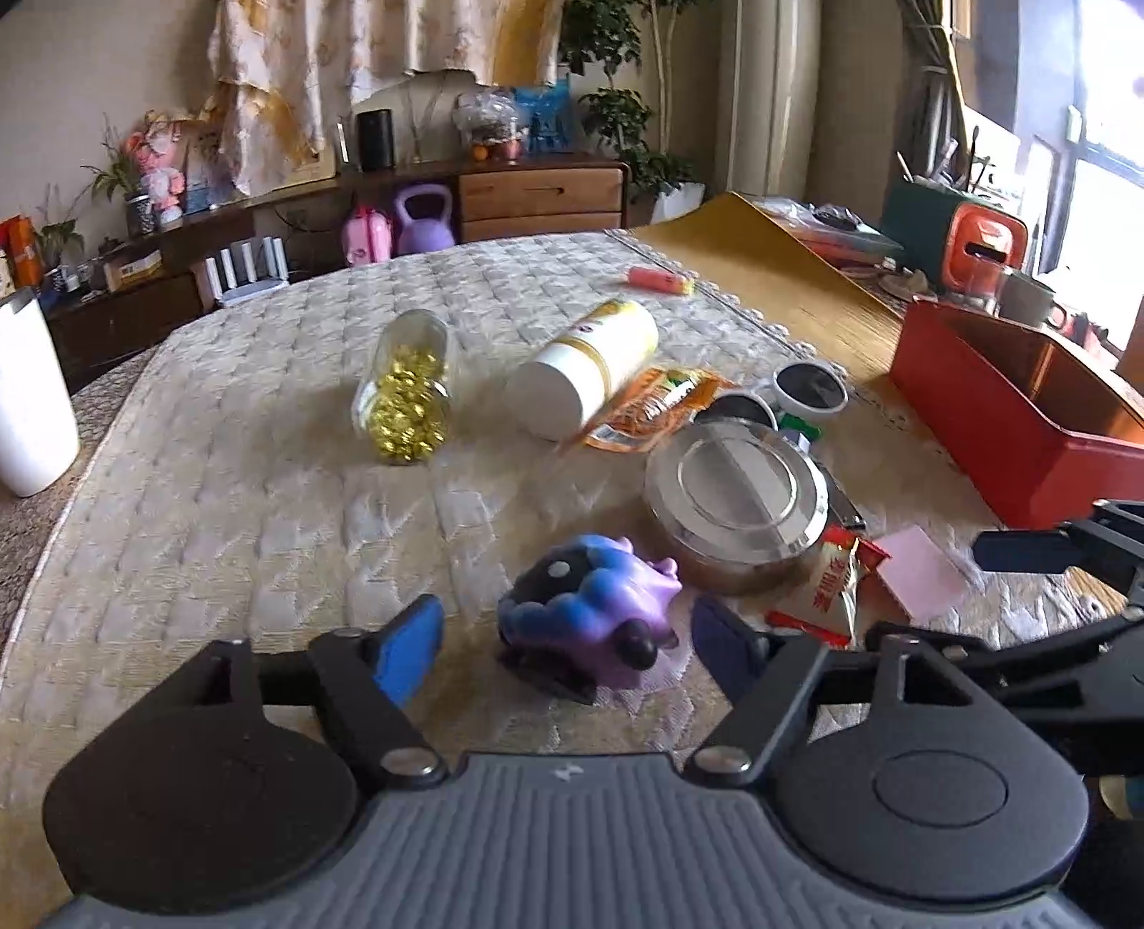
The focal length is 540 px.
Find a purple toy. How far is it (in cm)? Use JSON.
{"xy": [581, 620], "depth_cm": 13.7}
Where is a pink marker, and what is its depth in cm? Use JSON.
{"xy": [653, 279], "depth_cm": 46.3}
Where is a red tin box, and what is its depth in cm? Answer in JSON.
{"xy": [967, 366], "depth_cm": 25.7}
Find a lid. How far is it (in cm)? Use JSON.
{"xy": [728, 488], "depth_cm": 20.6}
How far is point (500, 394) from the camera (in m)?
0.318
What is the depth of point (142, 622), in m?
0.174
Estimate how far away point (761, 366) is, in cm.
35.5
